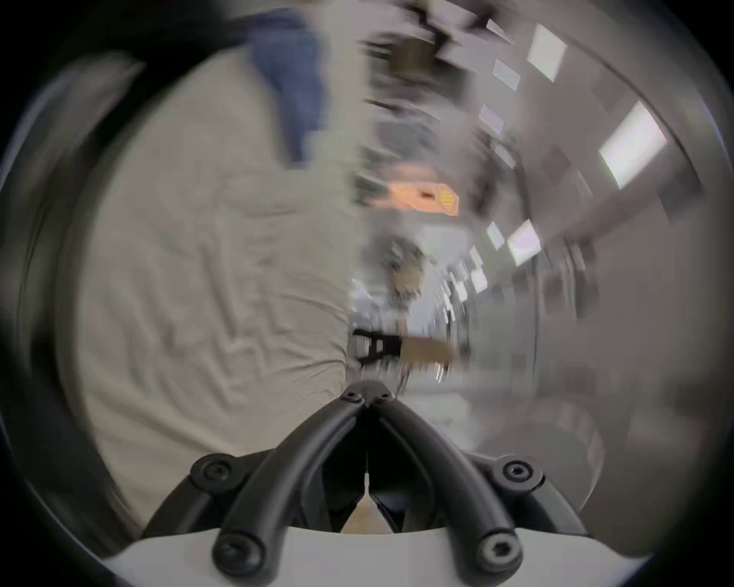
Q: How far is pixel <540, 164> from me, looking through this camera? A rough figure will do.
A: around 168 in
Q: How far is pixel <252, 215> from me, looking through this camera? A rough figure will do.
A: around 15 in
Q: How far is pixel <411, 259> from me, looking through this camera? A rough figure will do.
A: around 257 in
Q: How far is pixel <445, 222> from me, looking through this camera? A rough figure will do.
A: around 283 in
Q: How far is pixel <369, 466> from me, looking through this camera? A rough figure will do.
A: around 3 in
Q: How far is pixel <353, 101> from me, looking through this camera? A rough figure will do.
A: around 30 in
